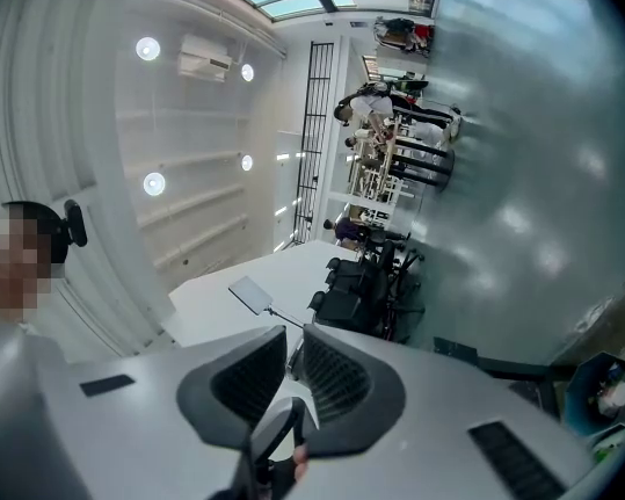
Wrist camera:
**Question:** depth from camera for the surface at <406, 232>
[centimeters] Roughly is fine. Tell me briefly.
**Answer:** From the viewpoint of this photo, the surface at <406, 232> is 332 cm away.

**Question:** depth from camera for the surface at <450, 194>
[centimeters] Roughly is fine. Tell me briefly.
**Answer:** From the viewpoint of this photo, the surface at <450, 194> is 173 cm away.

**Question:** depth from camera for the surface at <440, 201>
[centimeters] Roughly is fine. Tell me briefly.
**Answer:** From the viewpoint of this photo, the surface at <440, 201> is 201 cm away.

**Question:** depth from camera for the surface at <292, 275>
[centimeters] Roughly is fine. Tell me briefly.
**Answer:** From the viewpoint of this photo, the surface at <292, 275> is 354 cm away.

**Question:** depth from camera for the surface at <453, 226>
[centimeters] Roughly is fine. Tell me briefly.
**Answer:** From the viewpoint of this photo, the surface at <453, 226> is 151 cm away.

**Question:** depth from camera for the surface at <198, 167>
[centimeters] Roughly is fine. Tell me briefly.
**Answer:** From the viewpoint of this photo, the surface at <198, 167> is 468 cm away.

